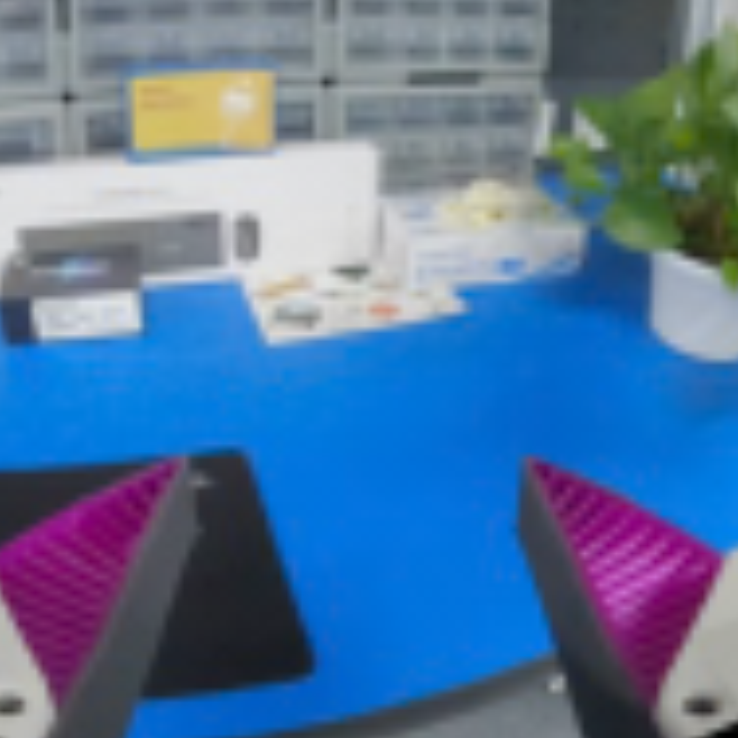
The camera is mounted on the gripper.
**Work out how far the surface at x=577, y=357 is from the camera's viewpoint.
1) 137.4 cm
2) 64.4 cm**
2) 64.4 cm

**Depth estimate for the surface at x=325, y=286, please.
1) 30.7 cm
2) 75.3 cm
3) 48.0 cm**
2) 75.3 cm

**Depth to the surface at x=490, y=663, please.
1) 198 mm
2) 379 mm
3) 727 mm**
2) 379 mm

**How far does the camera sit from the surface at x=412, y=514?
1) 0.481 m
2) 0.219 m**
1) 0.481 m

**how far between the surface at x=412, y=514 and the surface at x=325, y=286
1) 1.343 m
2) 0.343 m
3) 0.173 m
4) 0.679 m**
2) 0.343 m

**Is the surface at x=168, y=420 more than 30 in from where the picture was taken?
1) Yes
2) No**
2) No

